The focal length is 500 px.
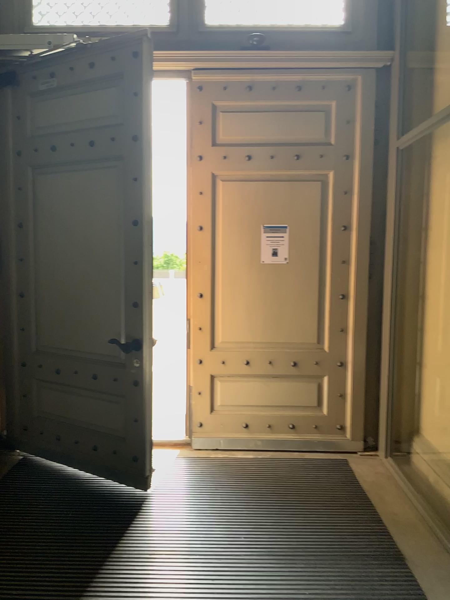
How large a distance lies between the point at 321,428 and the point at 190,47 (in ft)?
10.1

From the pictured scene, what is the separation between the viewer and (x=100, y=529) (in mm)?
2795

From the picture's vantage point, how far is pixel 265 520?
2902 mm

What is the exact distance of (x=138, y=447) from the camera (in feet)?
10.7

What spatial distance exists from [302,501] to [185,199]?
7.52ft

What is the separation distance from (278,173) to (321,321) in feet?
3.85

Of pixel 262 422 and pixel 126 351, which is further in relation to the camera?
pixel 262 422

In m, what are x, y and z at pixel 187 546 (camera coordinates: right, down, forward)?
(-0.19, 1.34, 2.65)

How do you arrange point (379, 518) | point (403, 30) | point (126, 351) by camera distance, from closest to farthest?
point (379, 518), point (126, 351), point (403, 30)

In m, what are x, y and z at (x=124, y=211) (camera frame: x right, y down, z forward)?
(-0.64, -0.53, 3.21)

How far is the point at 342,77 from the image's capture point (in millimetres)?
3691

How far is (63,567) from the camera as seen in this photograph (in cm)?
245

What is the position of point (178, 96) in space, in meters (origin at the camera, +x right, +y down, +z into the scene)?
(-0.34, -1.48, 3.75)

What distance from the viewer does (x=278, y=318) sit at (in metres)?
3.88

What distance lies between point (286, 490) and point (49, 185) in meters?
2.65

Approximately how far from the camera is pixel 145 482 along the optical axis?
328cm

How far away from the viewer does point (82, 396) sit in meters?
3.53

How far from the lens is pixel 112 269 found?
3309 millimetres

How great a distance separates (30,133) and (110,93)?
0.79 meters

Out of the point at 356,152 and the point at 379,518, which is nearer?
the point at 379,518

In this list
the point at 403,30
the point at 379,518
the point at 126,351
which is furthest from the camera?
the point at 403,30

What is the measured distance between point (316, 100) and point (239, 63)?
634 millimetres
